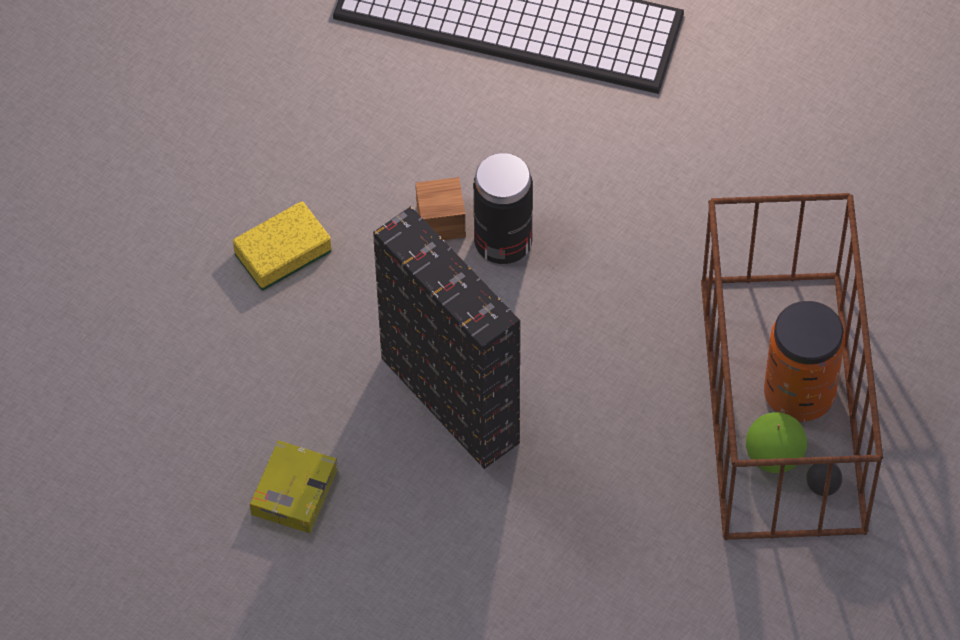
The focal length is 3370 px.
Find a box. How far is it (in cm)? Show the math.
Pixel: (293, 486)
Edges: (278, 522), (309, 450)
Size in the image = √((309 − 278)² + (522 − 450)²) = 78 px
True size ≈ 9.6 cm
Depth = focal length × true size ÷ size in the image = 3370 × 9.6 ÷ 78 = 414.8 cm
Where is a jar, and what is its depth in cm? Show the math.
Pixel: (503, 208)
Edges: (474, 208), (532, 208)
Size in the image = 532 − 474 = 58 px
True size ≈ 7.0 cm
Depth = focal length × true size ÷ size in the image = 3370 × 7.0 ÷ 58 = 406.7 cm
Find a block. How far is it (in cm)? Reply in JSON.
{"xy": [442, 207], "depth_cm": 414.2}
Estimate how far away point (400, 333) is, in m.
3.978
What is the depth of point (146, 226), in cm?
419.6
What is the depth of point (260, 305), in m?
4.136
